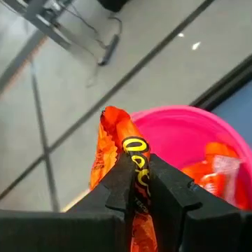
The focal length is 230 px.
1. Estimate depth: the pink basket at (200, 133). Report lengths in centimeters.
22.0
2. Pixel (228, 171) vs pixel (59, 178): is the first one nearer the camera? (Y/N)
Y.
3. Depth to pixel (231, 192), please. Report lengths in centimeters.
17.2
